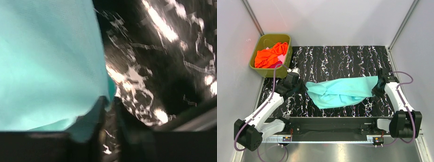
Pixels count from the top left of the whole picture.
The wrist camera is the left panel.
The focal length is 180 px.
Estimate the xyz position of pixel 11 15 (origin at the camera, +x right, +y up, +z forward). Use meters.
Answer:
(-0.092, 0.063, 0.172)

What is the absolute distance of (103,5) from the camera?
18.8 cm

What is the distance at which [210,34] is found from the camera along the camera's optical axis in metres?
0.194

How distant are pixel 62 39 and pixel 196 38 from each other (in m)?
0.143

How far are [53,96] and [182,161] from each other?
0.618 ft

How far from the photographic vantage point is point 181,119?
0.876 feet

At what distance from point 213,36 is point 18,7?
7.93 inches

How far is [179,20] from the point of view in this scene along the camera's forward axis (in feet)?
0.621

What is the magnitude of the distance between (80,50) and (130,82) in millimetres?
88

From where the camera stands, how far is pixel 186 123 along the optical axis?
27.1 cm

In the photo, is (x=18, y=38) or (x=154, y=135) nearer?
(x=154, y=135)

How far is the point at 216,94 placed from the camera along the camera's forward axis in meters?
0.237

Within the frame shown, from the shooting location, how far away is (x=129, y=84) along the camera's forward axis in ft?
0.786

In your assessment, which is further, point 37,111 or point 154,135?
point 37,111

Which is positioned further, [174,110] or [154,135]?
[174,110]

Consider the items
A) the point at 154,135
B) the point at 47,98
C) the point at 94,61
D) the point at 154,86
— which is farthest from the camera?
the point at 154,86

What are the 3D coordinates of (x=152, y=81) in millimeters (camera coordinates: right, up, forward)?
(56, -1, 234)

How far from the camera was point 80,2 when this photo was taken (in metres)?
0.168

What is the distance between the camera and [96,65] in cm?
17.6

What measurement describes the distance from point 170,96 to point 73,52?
143 millimetres

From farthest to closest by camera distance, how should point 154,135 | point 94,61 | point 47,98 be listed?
point 47,98 > point 94,61 > point 154,135

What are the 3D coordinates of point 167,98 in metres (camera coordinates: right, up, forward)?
(0.079, -0.023, 0.247)

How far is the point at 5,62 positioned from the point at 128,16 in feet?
0.457
